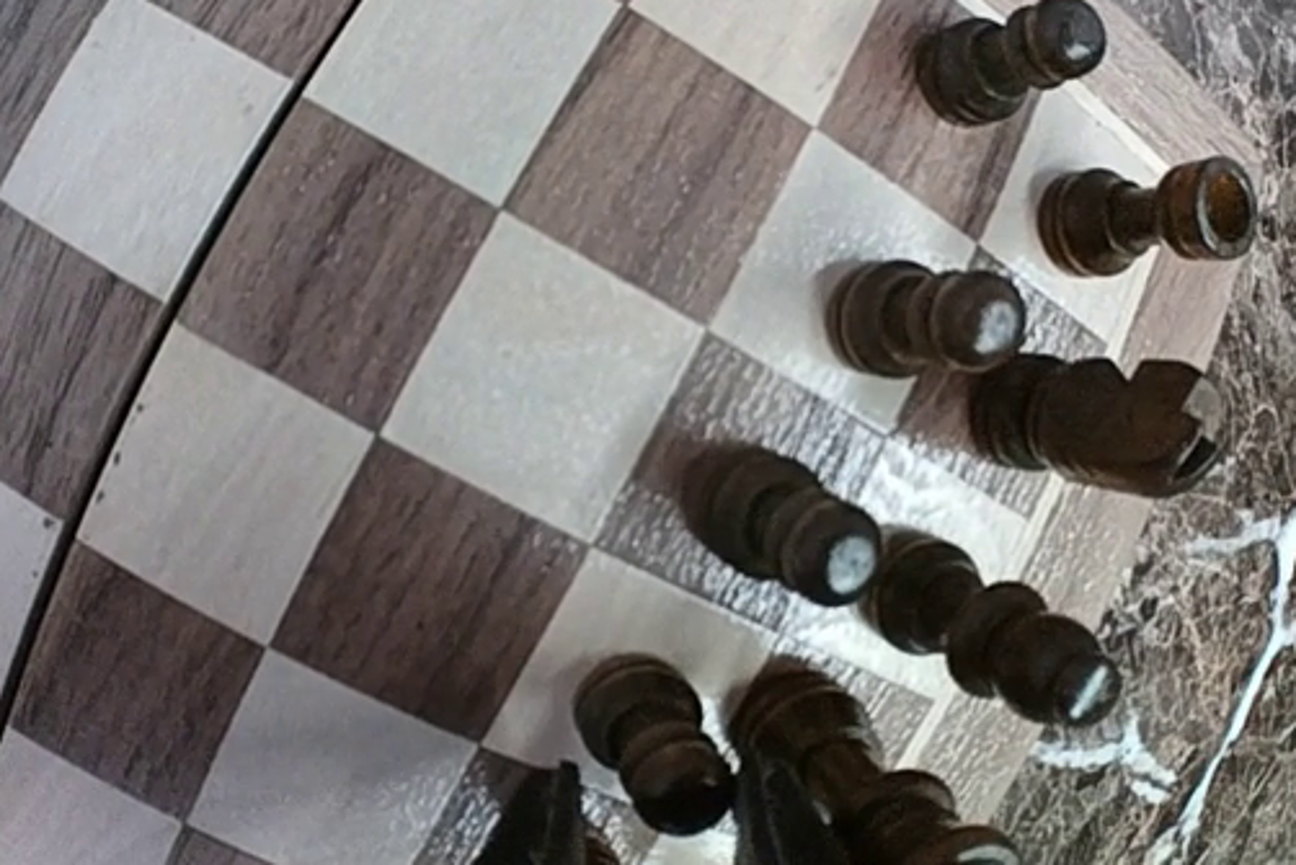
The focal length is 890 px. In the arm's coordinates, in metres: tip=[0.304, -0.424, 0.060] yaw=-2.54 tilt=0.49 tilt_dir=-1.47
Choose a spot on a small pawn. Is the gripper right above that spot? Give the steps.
Small pawn: pixel (636, 703)
Where the gripper would land: (659, 801)
Gap right in the picture ~ 0.000 m
Gap up in the picture ~ 0.010 m
Picture right, in the arm's axes = (cos(yaw), sin(yaw)) = (cos(-2.54), sin(-2.54)) = (-0.824, -0.566)
Picture up, in the arm's axes = (-sin(yaw), cos(yaw)) = (0.566, -0.824)
Move = gap right * picture right + gap up * picture up = 0.000 * (-0.824, -0.566) + 0.010 * (0.566, -0.824) = (0.006, -0.008) m
Target = tip + move = (0.304, -0.424) + (0.006, -0.008) = (0.310, -0.432) m
Distance to move = sqrt(0.006**2 + (-0.008)**2) = 0.010 m
Lined up (within 0.02 m)? 0.010 < 0.02, so yes
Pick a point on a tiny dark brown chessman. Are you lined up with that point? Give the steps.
Tiny dark brown chessman: pixel (1101, 218)
Where the gripper would land: (659, 801)
Gap right in the picture ~ 0.067 m
Gap up in the picture ~ 0.069 m
Picture right, in the arm's axes = (cos(yaw), sin(yaw)) = (cos(-2.54), sin(-2.54)) = (-0.824, -0.566)
Picture up, in the arm's axes = (-sin(yaw), cos(yaw)) = (0.566, -0.824)
Move = gap right * picture right + gap up * picture up = 0.067 * (-0.824, -0.566) + 0.069 * (0.566, -0.824) = (-0.016, -0.095) m
Target = tip + move = (0.304, -0.424) + (-0.016, -0.095) = (0.288, -0.519) m
Distance to move = sqrt((-0.016)**2 + (-0.095)**2) = 0.096 m
Lined up (within 0.02 m)? 0.096 >= 0.02, so no
